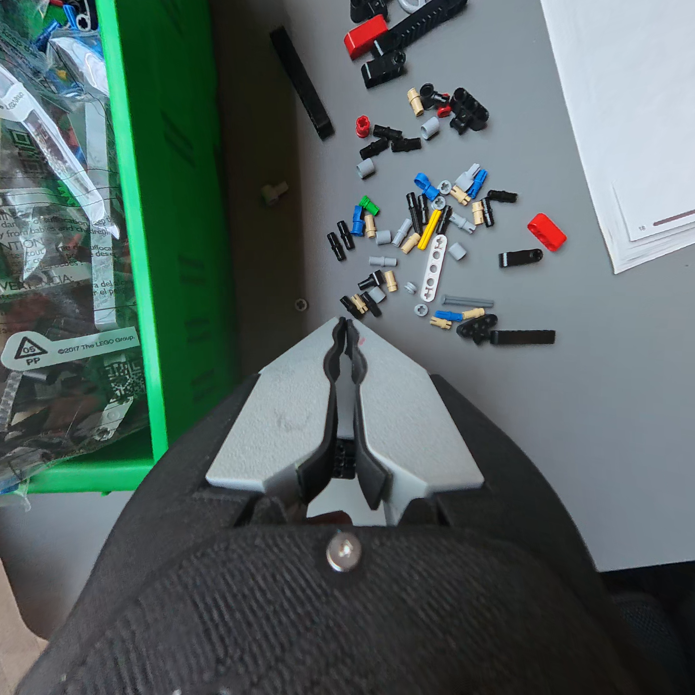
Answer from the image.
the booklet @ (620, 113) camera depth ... 164 millimetres
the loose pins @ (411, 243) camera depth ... 171 millimetres
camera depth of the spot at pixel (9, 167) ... 111 millimetres
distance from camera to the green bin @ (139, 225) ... 76 millimetres
